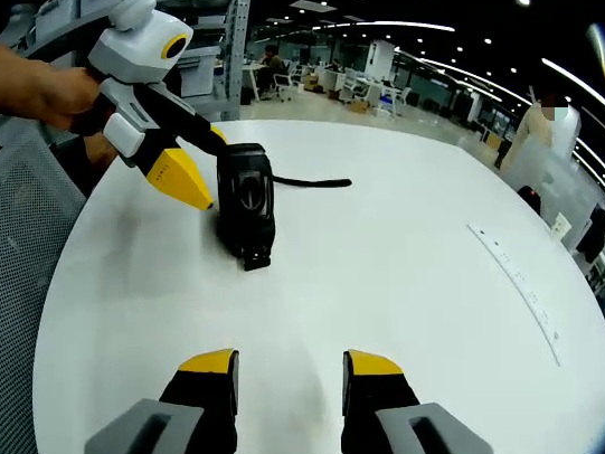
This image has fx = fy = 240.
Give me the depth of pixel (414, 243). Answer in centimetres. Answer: Roughly 27.1 centimetres
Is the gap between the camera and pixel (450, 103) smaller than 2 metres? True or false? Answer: False
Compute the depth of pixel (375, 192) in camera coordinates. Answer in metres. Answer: Roughly 0.345 metres
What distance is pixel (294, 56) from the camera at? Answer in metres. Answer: Roughly 4.685 metres
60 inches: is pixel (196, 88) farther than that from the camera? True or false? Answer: False
